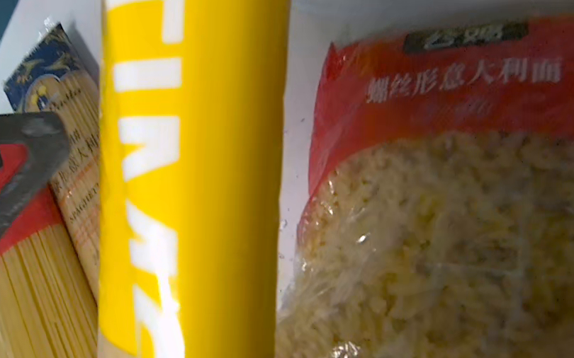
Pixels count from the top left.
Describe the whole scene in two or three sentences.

Several packaged foods lie on a pale surface, seen close up and slightly blurred. A long yellow item with big white lettering runs down the middle, with a red-topped clear bag of short pasta to its right. On the left are two packs of long, thin pasta, partly covered by a dark gripper jaw.

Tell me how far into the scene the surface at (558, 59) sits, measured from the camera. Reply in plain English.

Around 8.3 inches.

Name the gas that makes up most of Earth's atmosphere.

Nitrogen

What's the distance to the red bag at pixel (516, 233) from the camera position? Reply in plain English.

7.7 inches.

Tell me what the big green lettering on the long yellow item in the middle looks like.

The lettering is white, not green.

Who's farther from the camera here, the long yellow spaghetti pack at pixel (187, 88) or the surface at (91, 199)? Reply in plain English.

The surface at (91, 199) lies farther out.

